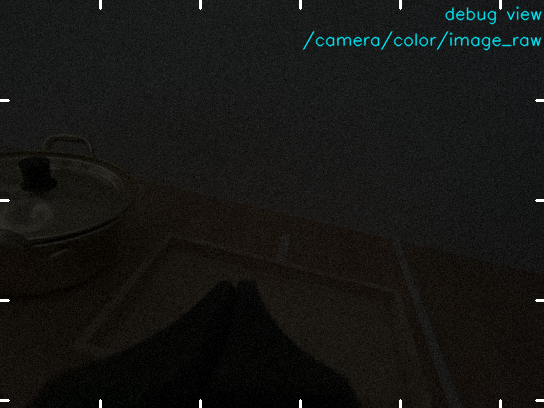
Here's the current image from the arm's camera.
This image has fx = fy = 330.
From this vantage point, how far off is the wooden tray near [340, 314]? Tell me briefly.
The depth is 12.9 in.
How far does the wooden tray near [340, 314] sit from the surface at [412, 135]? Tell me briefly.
Best guess: 9.9 in.
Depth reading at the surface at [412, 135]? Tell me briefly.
Estimated at 16.8 in.
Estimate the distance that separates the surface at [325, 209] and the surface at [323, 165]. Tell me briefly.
approx 2.7 in
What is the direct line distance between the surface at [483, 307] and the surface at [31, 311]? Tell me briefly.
Estimated: 18.6 in.
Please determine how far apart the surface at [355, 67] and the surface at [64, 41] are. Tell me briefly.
Best guess: 15.0 in.
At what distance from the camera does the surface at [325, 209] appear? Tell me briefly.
19.5 in.
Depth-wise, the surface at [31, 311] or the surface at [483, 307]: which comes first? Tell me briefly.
Closer: the surface at [31, 311]
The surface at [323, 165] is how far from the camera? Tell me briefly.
Looks like 18.3 in.
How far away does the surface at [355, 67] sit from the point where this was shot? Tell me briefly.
Roughly 15.7 in from the viewpoint.
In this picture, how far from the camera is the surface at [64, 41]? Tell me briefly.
17.0 in.
